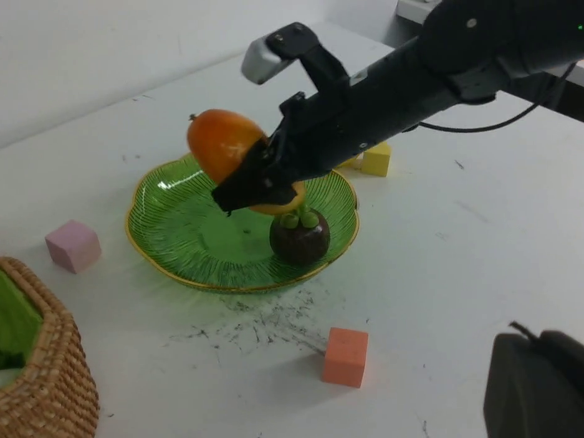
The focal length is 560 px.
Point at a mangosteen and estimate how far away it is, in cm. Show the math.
Location: (300, 228)
Edge pixels: (273, 250), (328, 224)
Size in the image = sqrt((328 - 273)^2 + (250 - 224)^2) = 61 px
Actual size: about 6.1 cm
Depth = focal length * actual size / size in the image = 560 * 6.1 / 61 = 56.0 cm
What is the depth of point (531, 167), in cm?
75.6
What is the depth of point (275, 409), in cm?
47.9
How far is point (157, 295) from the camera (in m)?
0.559
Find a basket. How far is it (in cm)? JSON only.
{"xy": [40, 413], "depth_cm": 35.9}
